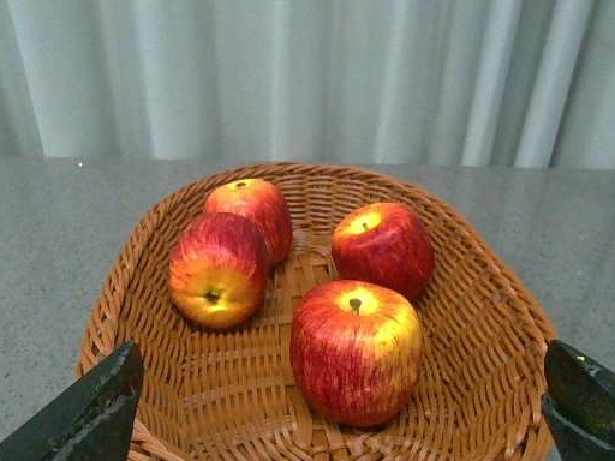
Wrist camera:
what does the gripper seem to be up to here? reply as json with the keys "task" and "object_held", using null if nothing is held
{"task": "picking up or placing apples in a wicker basket", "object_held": null}
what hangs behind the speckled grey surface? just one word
curtain
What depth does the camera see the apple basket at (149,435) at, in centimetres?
I'd say 17.7 cm.
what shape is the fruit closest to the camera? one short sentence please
it's roundish, with a small dip at the top around the stem.
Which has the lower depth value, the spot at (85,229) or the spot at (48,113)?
the spot at (85,229)
